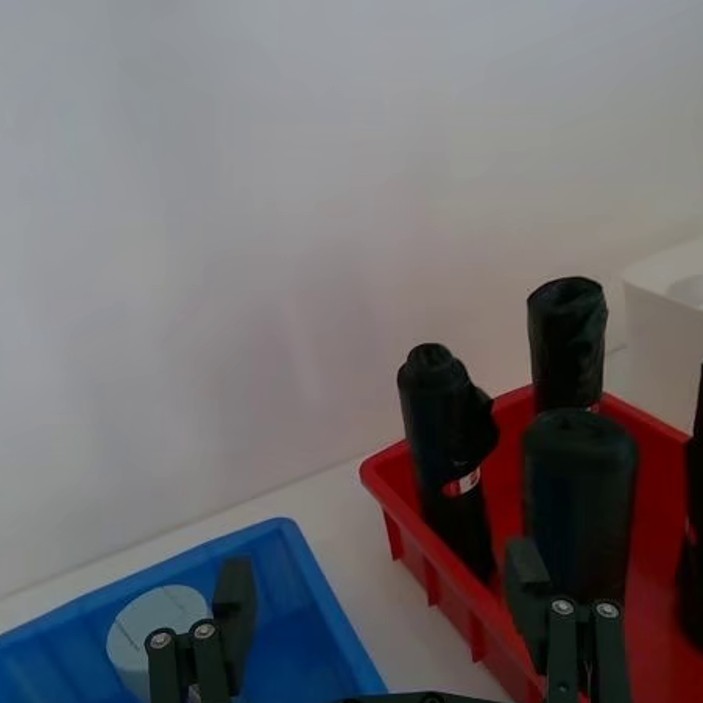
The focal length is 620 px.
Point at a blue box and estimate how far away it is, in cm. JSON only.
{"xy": [47, 686], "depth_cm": 33.4}
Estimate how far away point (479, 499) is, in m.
0.343
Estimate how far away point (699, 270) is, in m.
0.519
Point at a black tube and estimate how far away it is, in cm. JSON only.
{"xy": [452, 432], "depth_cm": 31.4}
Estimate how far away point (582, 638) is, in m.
0.151
